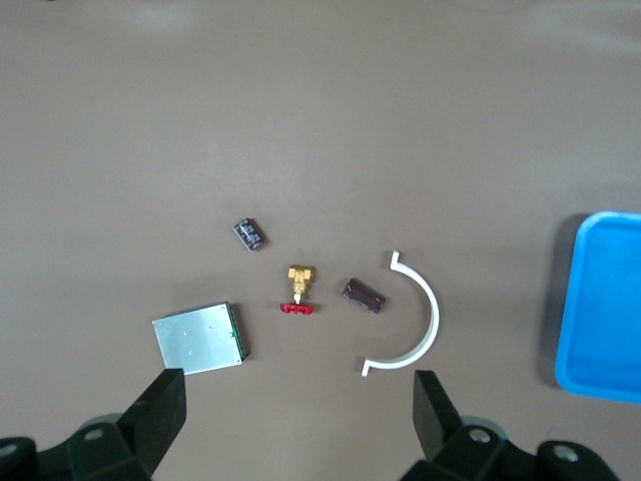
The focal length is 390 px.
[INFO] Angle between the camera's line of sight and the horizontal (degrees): 81
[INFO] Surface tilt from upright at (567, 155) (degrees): 90
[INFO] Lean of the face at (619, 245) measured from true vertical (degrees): 90
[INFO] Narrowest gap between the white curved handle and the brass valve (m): 0.111
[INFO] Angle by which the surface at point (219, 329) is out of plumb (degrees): 89
